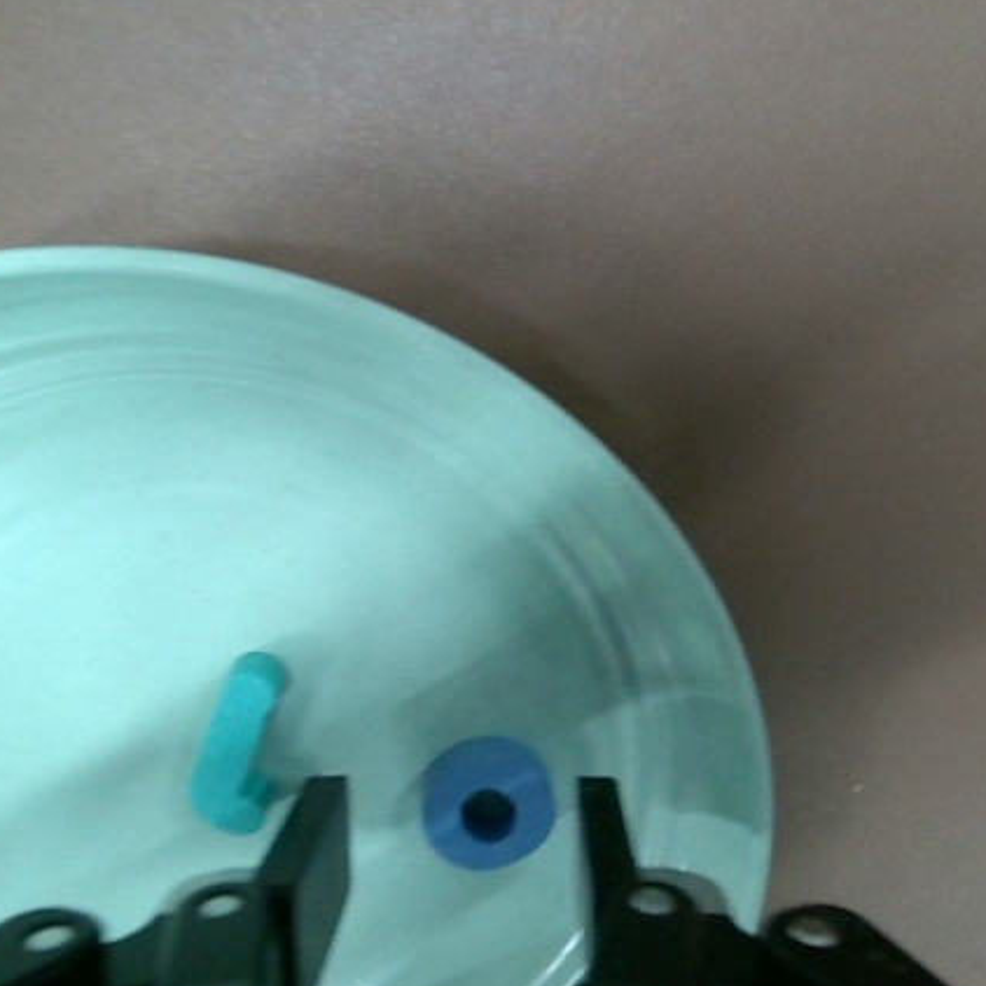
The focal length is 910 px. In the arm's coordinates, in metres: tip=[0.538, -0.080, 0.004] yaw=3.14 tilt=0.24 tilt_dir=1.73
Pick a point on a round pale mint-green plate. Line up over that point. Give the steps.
Round pale mint-green plate: pixel (71, 475)
Where the gripper would land: (459, 827)
Gap right in the image ~ -0.060 m
Gap up in the image ~ 0.067 m
Image right, in the arm's axes = (cos(yaw), sin(yaw)) = (cos(3.14), sin(3.14)) = (-1.000, 0.002)
Image up, in the arm's axes = (-sin(yaw), cos(yaw)) = (-0.002, -1.000)
Move = gap right * image right + gap up * image up = -0.060 * (-1.000, 0.002) + 0.067 * (-0.002, -1.000) = (0.060, -0.067) m
New position = tip + move = (0.538, -0.080) + (0.060, -0.067) = (0.598, -0.147) m
Distance to move = sqrt(0.060**2 + (-0.067)**2) = 0.090 m
Already lined up (within 0.02 m)? 0.090 >= 0.02, so no
